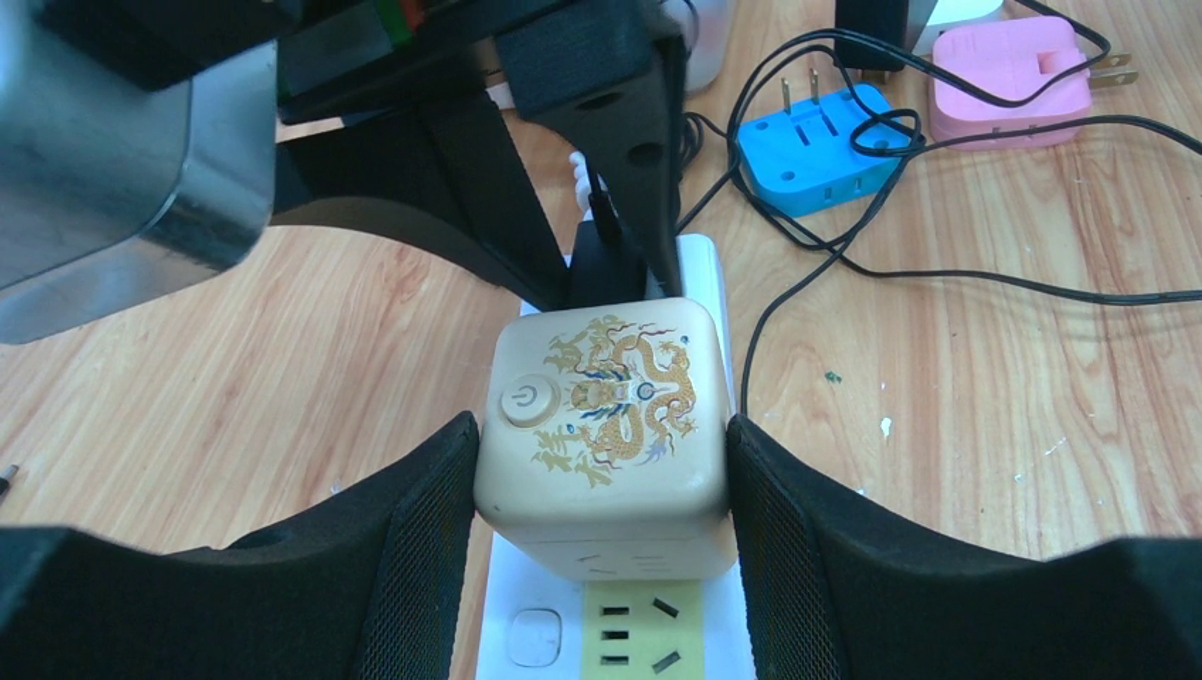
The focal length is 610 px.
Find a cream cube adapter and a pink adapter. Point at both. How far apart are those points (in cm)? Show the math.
Cream cube adapter: pixel (607, 411), depth ≈ 13.7 cm
Pink adapter: pixel (1008, 55), depth ≈ 26.0 cm
Offset in the image plane ≈ 22.1 cm
Depth offset = 26.0 − 13.7 = 12.3 cm
Distance = √(offset in the image plane² + depth offset²) = √(22.1² + 12.3²) = 25.3 cm
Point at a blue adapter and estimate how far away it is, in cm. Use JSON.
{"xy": [807, 173], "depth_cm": 25.8}
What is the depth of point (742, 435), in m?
0.126
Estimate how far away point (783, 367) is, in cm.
23.1
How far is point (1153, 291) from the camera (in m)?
0.207
